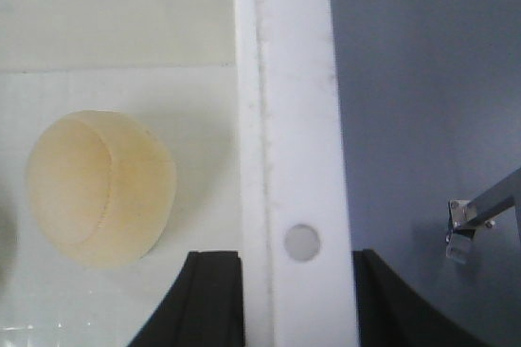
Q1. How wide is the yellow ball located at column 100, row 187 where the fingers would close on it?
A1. 8.8 cm

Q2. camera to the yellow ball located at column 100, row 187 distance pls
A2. 25.4 cm

